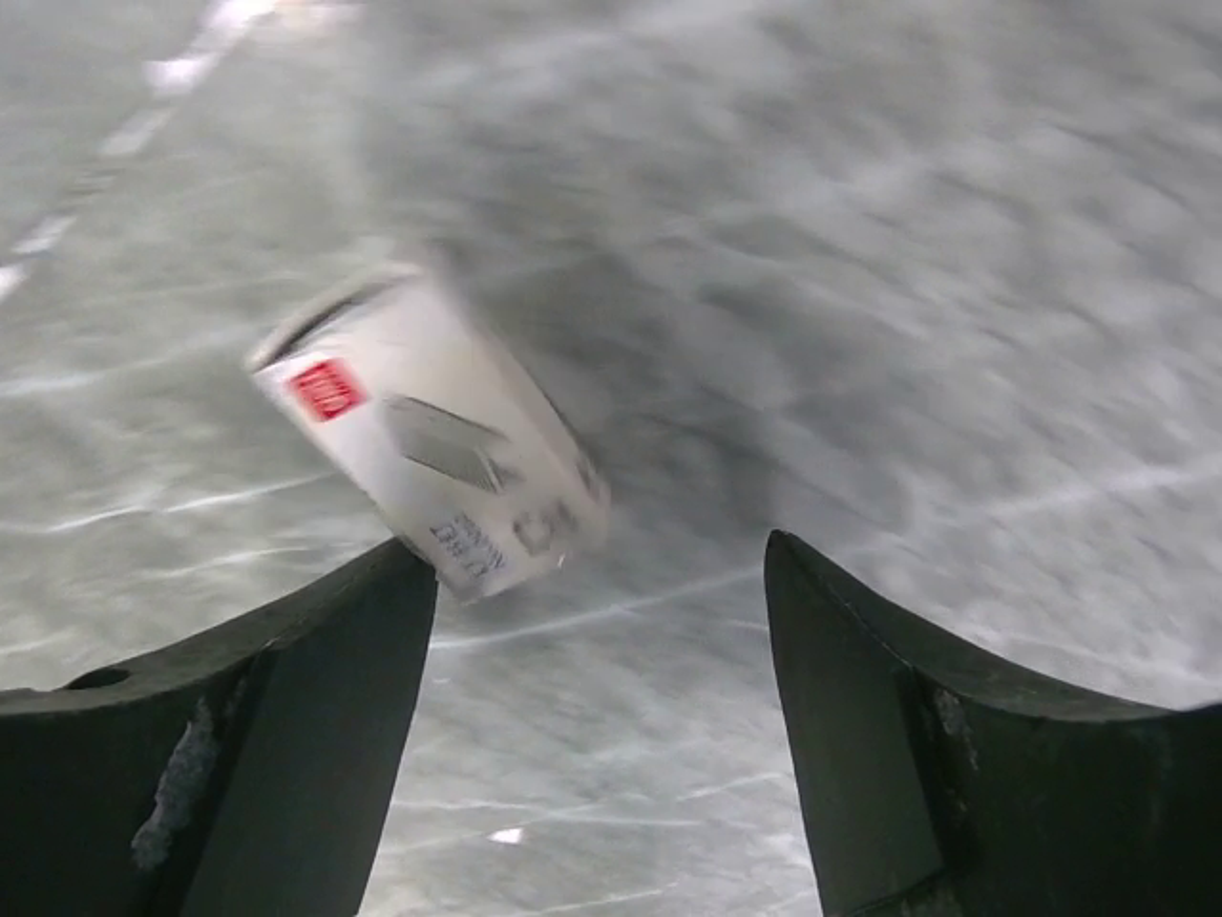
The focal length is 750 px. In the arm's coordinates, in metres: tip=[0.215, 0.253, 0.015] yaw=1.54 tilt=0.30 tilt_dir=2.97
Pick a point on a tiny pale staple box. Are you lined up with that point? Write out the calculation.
Tiny pale staple box: pixel (388, 371)
Going straight down, the gripper lands at: (598, 535)
Offset right in the image ≈ -0.028 m
Offset up in the image ≈ 0.048 m
Image right, in the arm's axes = (cos(yaw), sin(yaw)) = (cos(1.54), sin(1.54)) = (0.031, 1.000)
Image up, in the arm's axes = (-sin(yaw), cos(yaw)) = (-1.000, 0.031)
Move = offset right · image right + offset up · image up = -0.028 · (0.031, 1.000) + 0.048 · (-1.000, 0.031) = (-0.049, -0.027) m
New position = tip + move = (0.215, 0.253) + (-0.049, -0.027) = (0.166, 0.226) m
Distance to move = √((-0.049)² + (-0.027)²) = 0.056 m
Lined up (within 0.02 m)? 0.056 ≥ 0.02, so no
